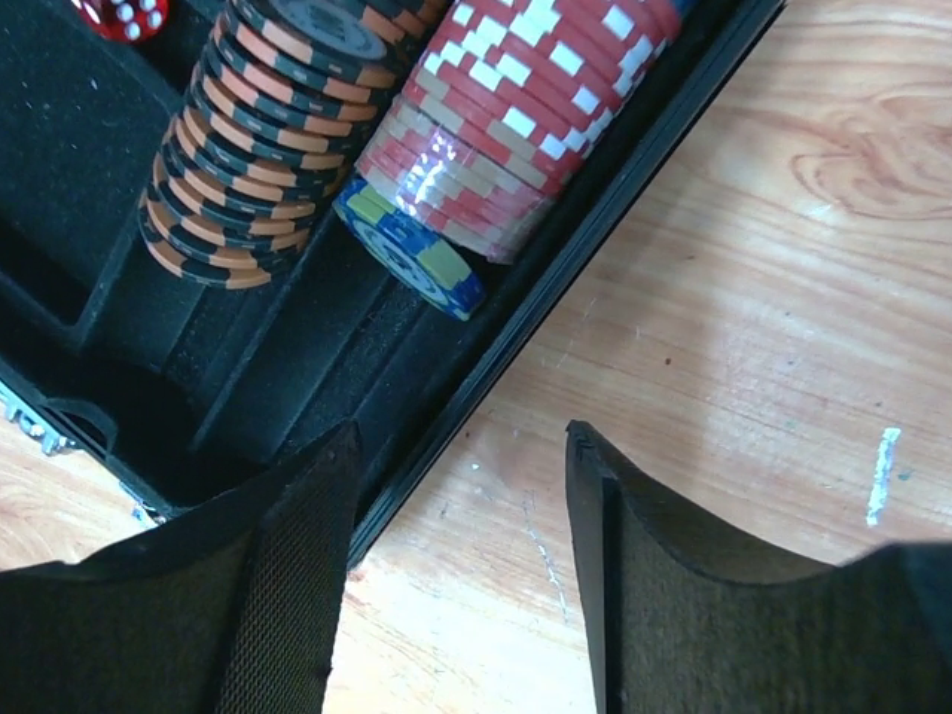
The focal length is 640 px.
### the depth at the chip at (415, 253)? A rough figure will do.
13 cm

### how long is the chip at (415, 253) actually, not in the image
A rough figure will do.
4 cm

